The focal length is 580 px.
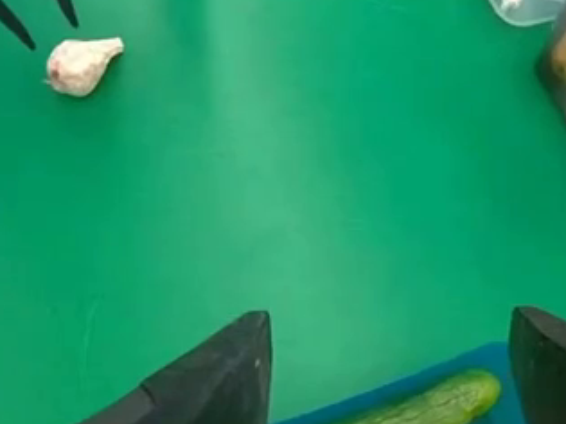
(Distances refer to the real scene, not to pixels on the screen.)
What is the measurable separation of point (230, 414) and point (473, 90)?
1.650 ft

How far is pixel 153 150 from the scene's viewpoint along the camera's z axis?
0.483 meters

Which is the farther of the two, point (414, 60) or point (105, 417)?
point (414, 60)

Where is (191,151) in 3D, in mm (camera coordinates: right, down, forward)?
(-73, -48, 484)

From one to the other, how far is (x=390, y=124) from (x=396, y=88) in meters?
0.039

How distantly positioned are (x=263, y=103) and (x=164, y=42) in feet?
0.350

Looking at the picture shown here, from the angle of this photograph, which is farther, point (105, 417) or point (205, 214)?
point (205, 214)

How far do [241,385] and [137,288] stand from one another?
1.184 ft

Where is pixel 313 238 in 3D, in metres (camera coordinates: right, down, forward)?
(0.025, 0.021, 0.456)

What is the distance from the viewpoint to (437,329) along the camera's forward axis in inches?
16.87

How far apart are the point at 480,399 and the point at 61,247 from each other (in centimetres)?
31.6

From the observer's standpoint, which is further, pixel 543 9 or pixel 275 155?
pixel 543 9

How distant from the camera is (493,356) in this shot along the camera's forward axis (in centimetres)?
39.6

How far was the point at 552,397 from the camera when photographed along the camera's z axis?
82 mm

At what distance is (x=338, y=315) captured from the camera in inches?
16.93

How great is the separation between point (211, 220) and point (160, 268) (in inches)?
2.10

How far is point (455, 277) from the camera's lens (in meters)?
0.448

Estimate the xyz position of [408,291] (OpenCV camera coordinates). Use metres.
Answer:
(0.097, 0.062, 0.440)

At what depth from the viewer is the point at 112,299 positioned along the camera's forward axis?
0.428 m

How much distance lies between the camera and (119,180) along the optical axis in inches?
18.49

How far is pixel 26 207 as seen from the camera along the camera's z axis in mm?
456

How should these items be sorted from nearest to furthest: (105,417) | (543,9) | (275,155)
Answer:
(105,417) < (275,155) < (543,9)

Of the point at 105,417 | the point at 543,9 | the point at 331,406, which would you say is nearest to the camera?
the point at 105,417
